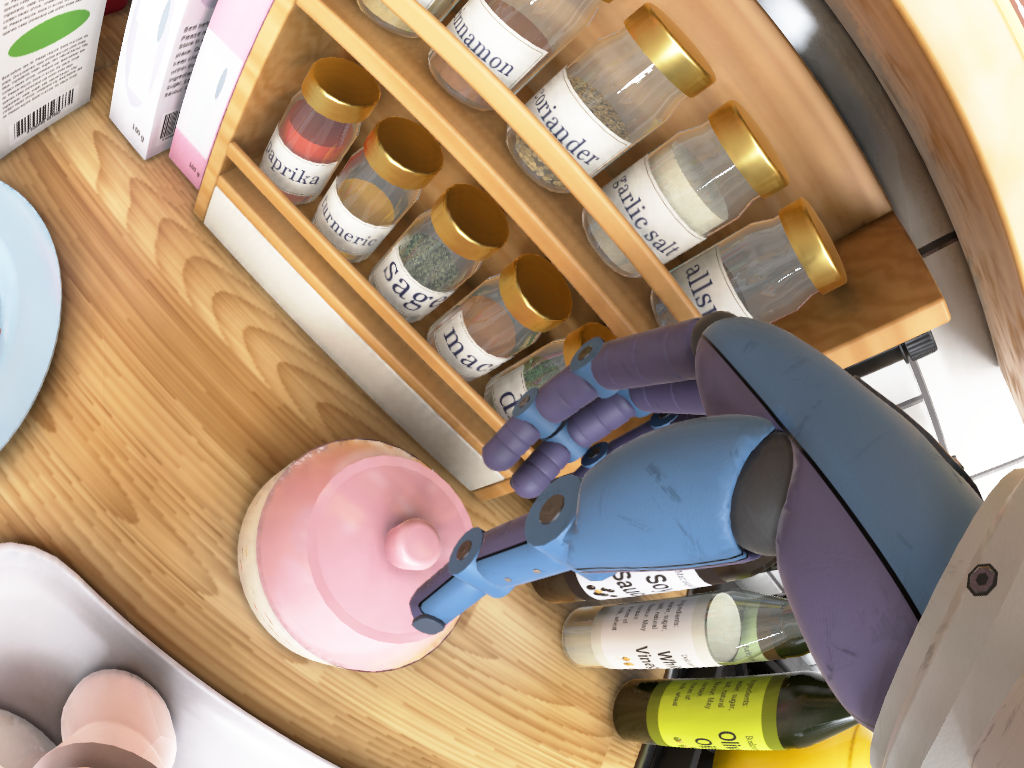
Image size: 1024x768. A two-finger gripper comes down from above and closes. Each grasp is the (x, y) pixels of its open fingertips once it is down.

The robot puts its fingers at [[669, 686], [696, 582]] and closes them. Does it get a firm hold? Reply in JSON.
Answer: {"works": true}

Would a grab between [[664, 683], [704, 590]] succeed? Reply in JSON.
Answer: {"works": true}

